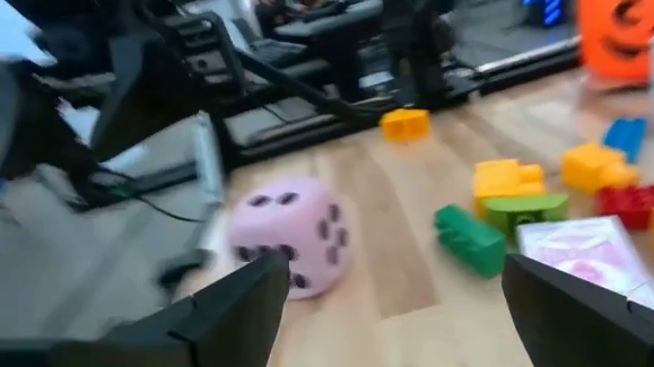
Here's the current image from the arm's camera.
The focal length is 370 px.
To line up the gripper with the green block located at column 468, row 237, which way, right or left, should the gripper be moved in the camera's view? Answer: right
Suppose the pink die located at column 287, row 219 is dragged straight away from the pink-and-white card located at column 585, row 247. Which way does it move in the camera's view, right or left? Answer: left
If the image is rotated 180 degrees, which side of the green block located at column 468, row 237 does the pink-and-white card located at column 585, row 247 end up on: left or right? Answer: left
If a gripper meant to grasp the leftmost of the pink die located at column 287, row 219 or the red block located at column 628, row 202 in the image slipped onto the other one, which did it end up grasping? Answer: the red block
